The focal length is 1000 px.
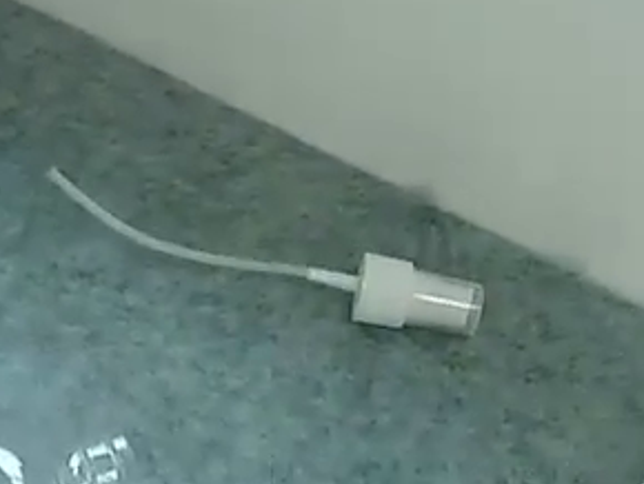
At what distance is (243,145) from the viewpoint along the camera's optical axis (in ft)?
1.328

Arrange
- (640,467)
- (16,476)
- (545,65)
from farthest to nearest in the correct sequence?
(545,65), (640,467), (16,476)

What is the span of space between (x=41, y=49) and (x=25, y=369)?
189 millimetres

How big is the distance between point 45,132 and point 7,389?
0.133 metres

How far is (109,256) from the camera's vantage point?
342mm

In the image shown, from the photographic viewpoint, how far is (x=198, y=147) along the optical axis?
1.309ft

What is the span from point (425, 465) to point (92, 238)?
14.2cm

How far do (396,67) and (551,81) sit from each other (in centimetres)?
6.1

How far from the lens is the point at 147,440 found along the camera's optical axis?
282 millimetres

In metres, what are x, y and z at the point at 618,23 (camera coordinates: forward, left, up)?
(0.322, -0.094, 0.069)

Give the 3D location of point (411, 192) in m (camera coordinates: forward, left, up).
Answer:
(0.394, -0.035, 0.020)

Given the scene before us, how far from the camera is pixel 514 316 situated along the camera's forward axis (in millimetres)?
343

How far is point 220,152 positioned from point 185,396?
129 mm

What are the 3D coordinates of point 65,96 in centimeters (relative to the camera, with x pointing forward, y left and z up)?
(41.5, 10.3, 5.8)

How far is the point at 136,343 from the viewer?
31.2 cm

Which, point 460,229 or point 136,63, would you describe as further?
point 136,63

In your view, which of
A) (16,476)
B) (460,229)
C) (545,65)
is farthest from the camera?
(460,229)

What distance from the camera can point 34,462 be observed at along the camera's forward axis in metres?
0.272

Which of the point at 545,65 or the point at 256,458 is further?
the point at 545,65

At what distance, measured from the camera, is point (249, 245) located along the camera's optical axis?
1.166ft

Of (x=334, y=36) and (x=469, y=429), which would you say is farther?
(x=334, y=36)

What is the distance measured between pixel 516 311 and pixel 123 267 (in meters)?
0.135

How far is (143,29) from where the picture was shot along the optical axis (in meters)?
0.440
